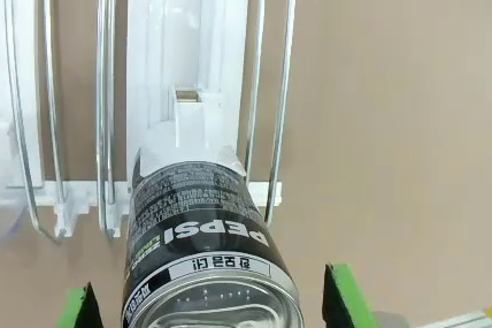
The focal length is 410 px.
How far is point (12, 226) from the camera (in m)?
0.26
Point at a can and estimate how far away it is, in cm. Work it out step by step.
Pixel: (212, 319)
Edges: (125, 292), (284, 265)
Span in pixels = sqrt((284 - 125)**2 + (292 - 265)**2) = 161 px
Actual span ~ 5.0 cm
Depth = focal length * actual span / span in pixels = 410 * 5.0 / 161 = 12.7 cm
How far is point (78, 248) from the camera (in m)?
0.27
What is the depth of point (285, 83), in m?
0.24
